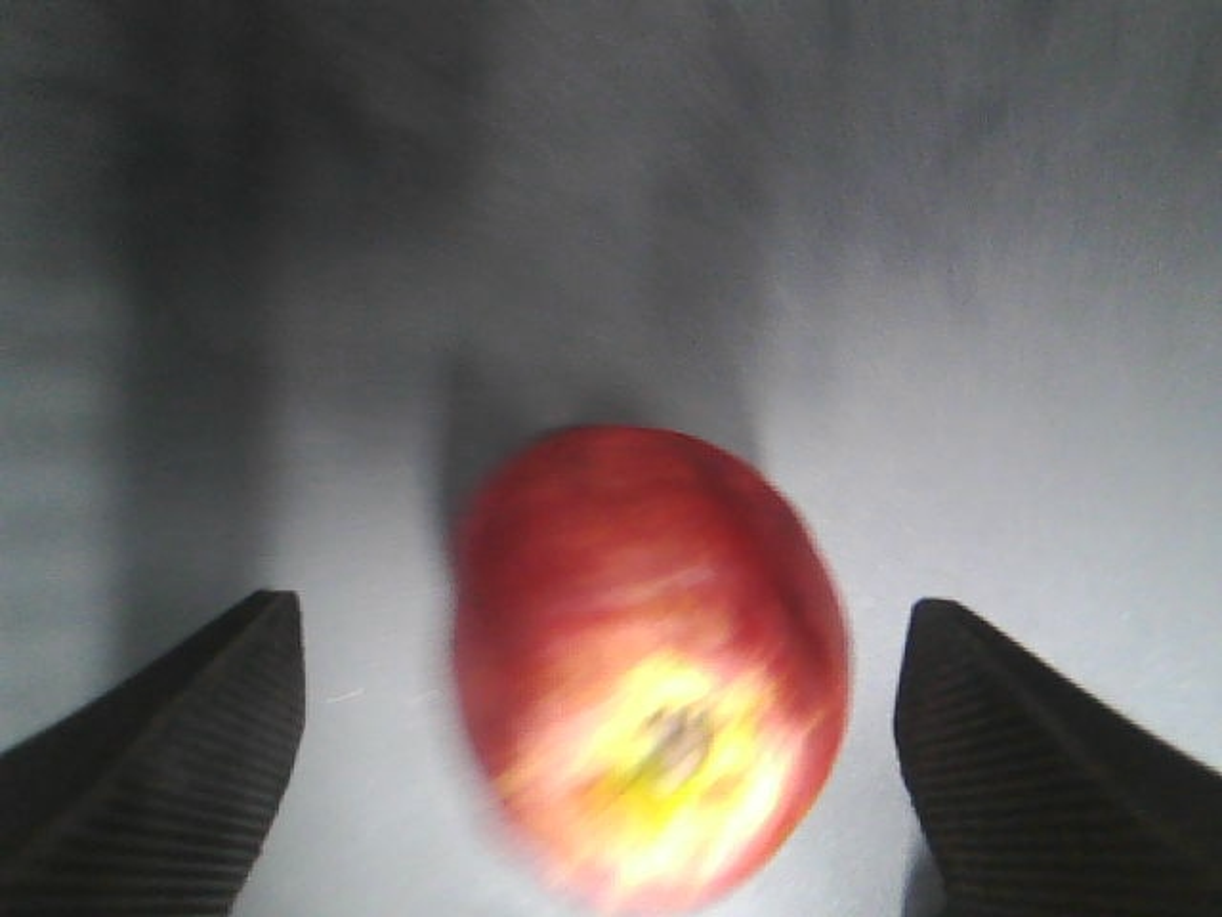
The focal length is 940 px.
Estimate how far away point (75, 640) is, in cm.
20.0
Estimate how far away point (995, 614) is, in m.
0.221
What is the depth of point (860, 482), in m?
0.215
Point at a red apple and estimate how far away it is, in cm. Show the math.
Location: (652, 640)
Opposite edges: (457, 668), (846, 668)
Size in pixels = 846 − 457 = 389 px
Actual size ≈ 6.0 cm
Depth = focal length × actual size ÷ size in pixels = 940 × 6.0 ÷ 389 = 14.5 cm
